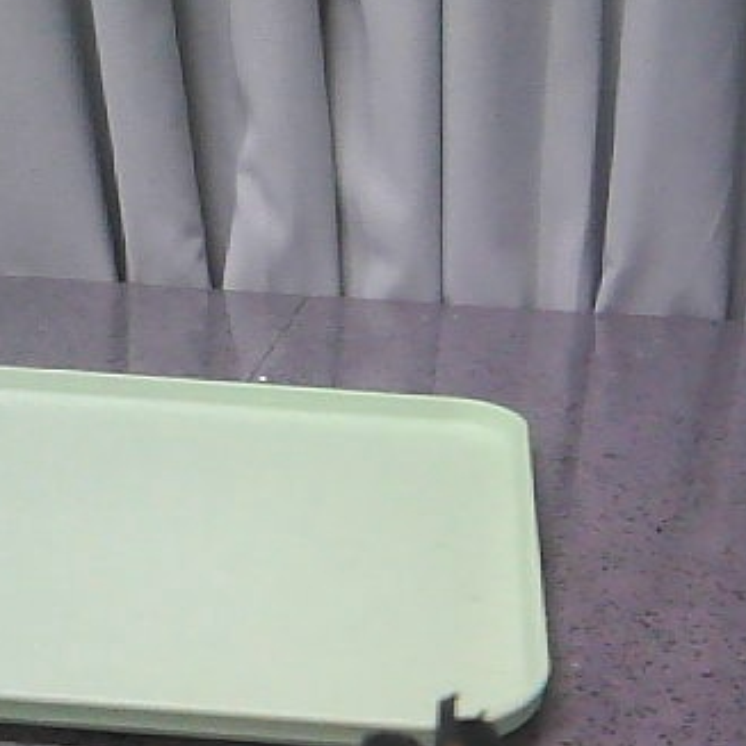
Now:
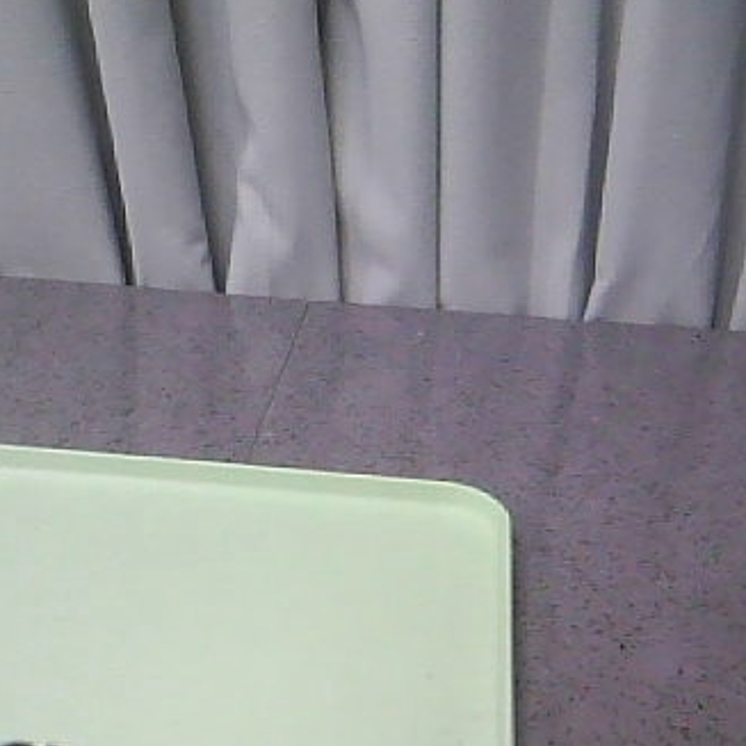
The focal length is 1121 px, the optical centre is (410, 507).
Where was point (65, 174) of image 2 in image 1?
[59, 166]
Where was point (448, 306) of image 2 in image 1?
[452, 300]
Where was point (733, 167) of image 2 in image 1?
[742, 146]
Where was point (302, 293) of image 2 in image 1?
[301, 287]
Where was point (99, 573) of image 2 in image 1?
[69, 463]
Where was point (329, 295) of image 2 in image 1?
[329, 289]
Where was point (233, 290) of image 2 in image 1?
[230, 286]
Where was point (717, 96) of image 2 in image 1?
[724, 68]
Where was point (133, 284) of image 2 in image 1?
[126, 280]
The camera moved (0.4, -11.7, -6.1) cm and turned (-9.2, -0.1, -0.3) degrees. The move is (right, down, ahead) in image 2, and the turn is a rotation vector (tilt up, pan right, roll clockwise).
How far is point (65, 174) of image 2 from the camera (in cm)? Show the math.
In image 1: (59, 166)
Lens distortion: small
Corrected for the turn = (59, 166) rotated by (9.2, 0.1, 0.3) degrees = (41, -44)
Shift in y = -44 - 174 = -218 px
Pixels from centre = -44 - 507 = -551 px
Depth = (focal length * move down - pixels from centre * move ahead) / shift = (1121 * (-11.7) - (-551) * (-6.1)) / (-218) = (-13115.7 - 3361.1) / (-218) = -16476.8 / (-218) = 75.6 cm
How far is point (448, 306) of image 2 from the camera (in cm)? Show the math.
In image 1: (452, 300)
Lens distortion: small
Corrected for the turn = (452, 300) rotated by (9.2, 0.1, 0.3) degrees = (457, 107)
Shift in y = 107 - 306 = -199 px
Pixels from centre = 107 - 507 = -400 px
Depth = (focal length * move down - pixels from centre * move ahead) / shift = (1121 * (-11.7) - (-400) * (-6.1)) / (-199) = (-13115.7 - 2440) / (-199) = -15555.7 / (-199) = 78.2 cm
